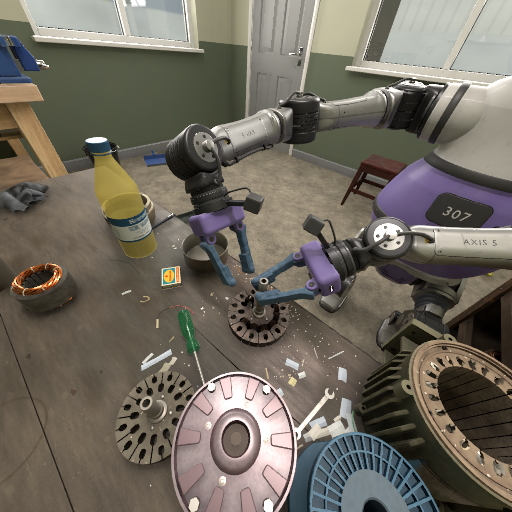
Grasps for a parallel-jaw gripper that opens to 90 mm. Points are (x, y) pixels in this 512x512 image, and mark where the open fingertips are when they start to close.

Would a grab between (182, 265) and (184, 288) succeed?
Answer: No

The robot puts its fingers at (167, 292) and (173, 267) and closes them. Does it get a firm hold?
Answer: Yes

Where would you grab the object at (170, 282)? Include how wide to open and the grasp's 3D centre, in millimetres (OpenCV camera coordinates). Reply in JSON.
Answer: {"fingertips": [[173, 294], [174, 264]], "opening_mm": 88, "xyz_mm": [-188, 52, 480]}

